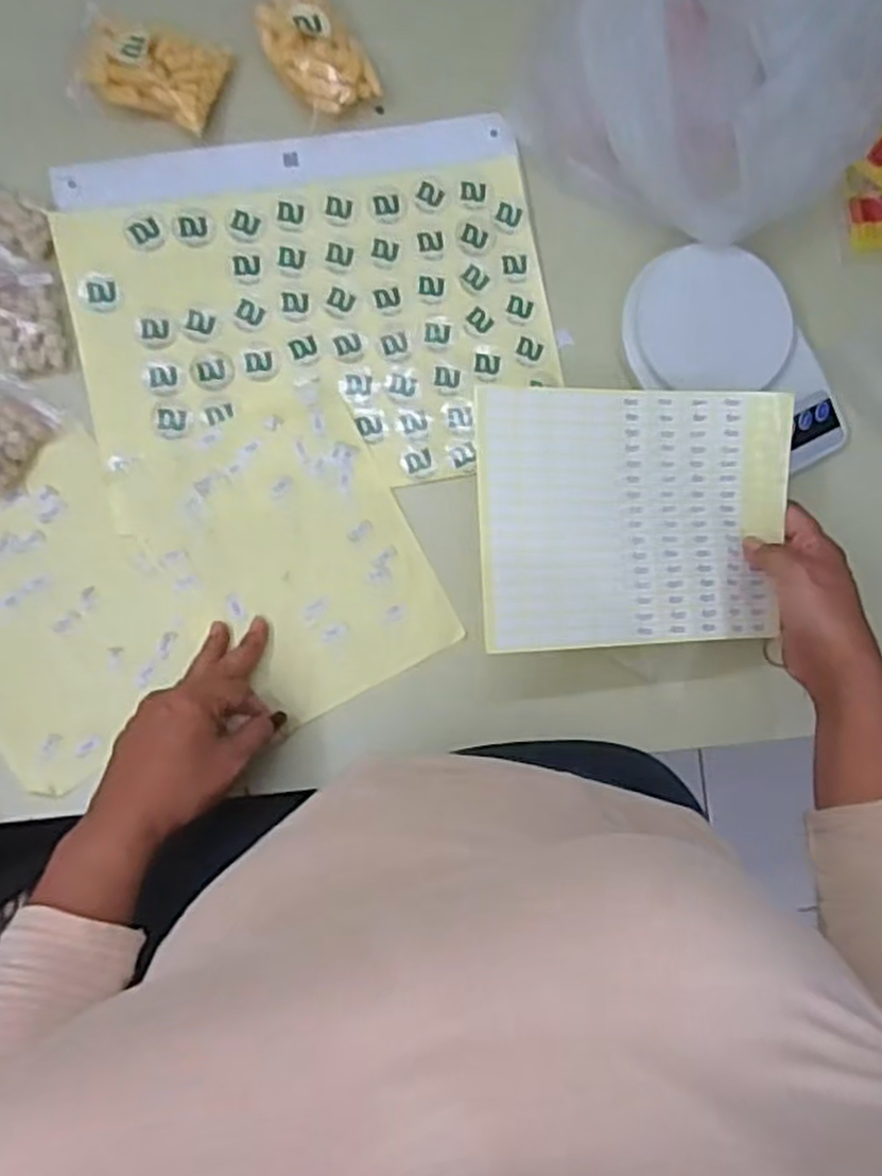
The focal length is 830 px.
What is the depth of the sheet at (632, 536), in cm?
53.6
